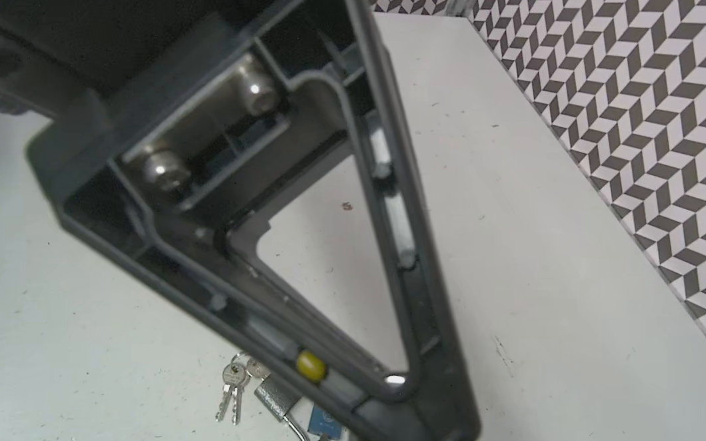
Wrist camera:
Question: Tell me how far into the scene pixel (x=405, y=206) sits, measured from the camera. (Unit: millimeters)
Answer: 73

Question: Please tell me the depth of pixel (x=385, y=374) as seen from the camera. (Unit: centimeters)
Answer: 7.9

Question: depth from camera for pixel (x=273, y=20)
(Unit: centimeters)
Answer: 7.3

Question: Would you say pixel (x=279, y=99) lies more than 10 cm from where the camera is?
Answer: no

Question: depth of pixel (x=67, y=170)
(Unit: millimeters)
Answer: 80

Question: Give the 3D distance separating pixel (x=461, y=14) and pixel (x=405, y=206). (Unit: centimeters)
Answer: 82.8

